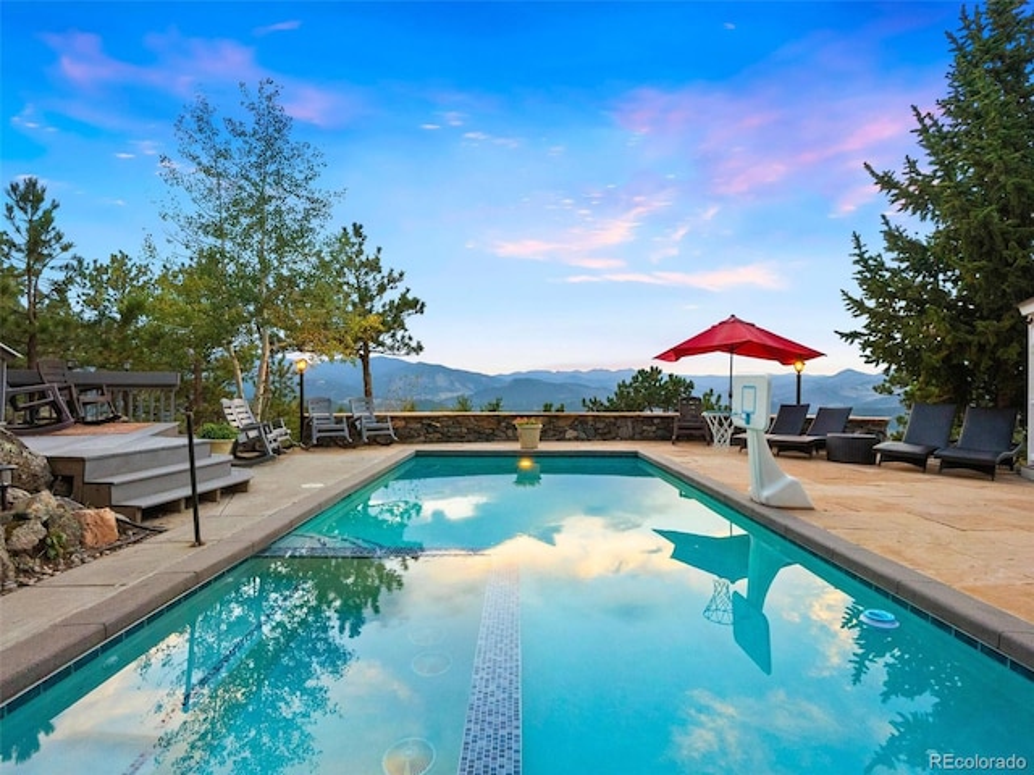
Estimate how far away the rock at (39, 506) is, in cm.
372.9
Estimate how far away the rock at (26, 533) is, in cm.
352.3
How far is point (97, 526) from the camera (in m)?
4.09
